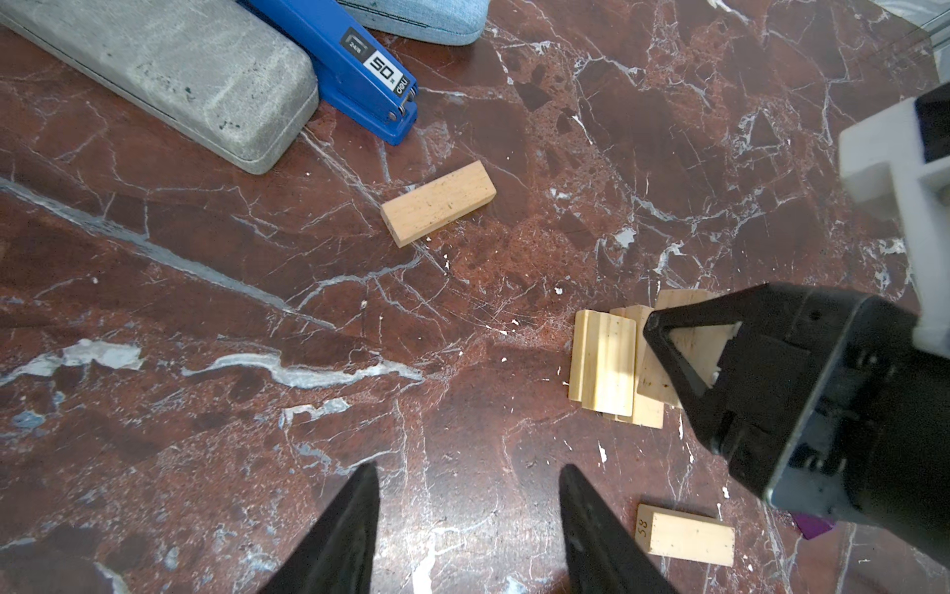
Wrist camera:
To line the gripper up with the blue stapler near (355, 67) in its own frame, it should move 6.4 cm left and 11.1 cm up.
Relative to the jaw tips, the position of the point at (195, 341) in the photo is higher.
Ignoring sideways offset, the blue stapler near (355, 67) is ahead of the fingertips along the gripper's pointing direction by 16.2 cm.
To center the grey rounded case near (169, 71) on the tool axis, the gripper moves 14.8 cm left and 10.7 cm up.
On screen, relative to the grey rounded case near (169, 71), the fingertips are lower.
